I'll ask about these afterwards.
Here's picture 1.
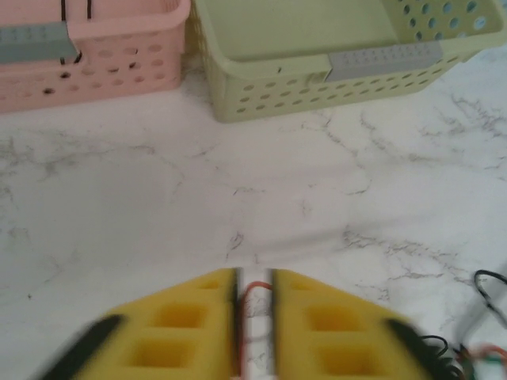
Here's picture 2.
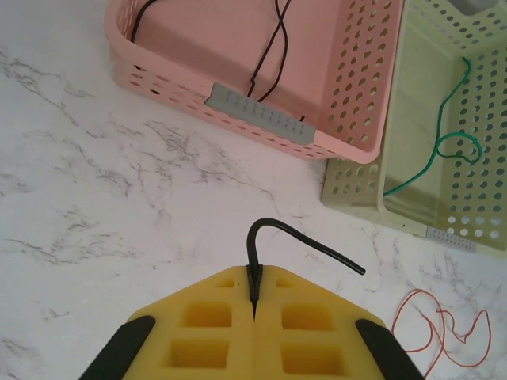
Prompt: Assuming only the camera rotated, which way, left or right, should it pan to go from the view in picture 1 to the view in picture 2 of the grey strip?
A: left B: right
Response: B: right

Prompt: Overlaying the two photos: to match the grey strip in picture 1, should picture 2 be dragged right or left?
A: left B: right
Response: B: right

